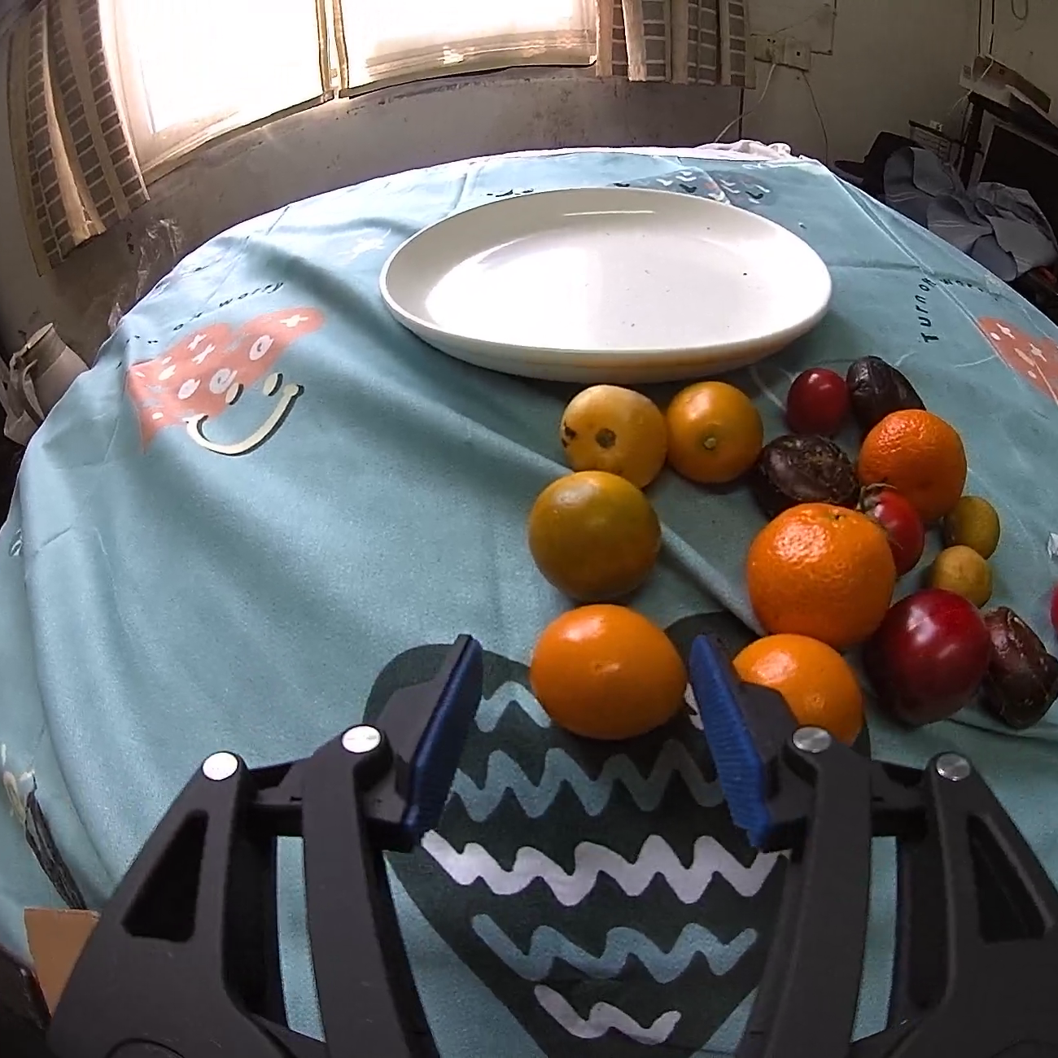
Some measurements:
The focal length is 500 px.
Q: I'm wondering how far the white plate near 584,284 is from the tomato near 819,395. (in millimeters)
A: The distance is about 157mm.
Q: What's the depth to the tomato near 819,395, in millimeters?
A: I'd estimate 186mm.
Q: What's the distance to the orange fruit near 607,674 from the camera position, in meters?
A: The camera is 0.114m from the orange fruit near 607,674.
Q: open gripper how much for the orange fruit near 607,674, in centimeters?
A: Probably around 3.6cm.
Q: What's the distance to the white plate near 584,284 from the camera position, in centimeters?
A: The depth is 27.4cm.
